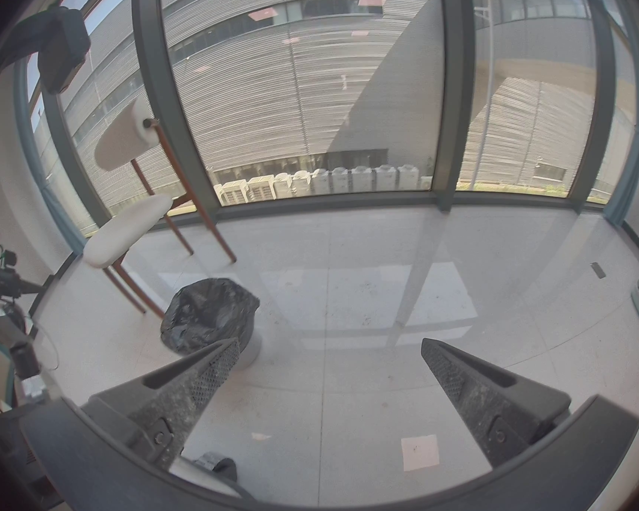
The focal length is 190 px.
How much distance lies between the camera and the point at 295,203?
1146 mm

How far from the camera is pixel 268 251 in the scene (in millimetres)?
943

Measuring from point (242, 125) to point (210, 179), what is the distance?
438 mm

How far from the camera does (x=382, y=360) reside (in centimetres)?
51.5

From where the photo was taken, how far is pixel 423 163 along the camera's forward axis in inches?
37.06

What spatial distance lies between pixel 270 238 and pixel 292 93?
75.5 centimetres

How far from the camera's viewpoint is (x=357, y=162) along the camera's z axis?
0.994 m

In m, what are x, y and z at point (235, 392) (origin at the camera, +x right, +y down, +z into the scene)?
(-0.266, 0.422, 0.498)

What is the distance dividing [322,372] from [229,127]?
4.001 ft

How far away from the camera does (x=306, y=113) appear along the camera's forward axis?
2.718 feet

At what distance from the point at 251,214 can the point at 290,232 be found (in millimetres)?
367

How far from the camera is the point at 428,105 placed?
2.344 feet

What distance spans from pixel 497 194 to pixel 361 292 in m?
1.163

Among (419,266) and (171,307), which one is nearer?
(171,307)

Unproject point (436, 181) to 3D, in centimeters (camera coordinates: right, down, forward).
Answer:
(68.0, -42.9, 95.5)

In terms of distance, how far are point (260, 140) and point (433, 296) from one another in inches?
44.45

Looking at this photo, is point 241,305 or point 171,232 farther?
point 171,232

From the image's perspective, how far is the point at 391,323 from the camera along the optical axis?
593 mm

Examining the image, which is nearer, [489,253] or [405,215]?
[489,253]

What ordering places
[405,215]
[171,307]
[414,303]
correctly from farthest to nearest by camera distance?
[405,215]
[414,303]
[171,307]

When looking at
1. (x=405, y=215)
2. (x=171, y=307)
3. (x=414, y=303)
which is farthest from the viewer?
(x=405, y=215)

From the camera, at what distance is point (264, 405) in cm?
46.5

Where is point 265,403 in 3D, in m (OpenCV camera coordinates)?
(-0.161, 0.430, 0.469)
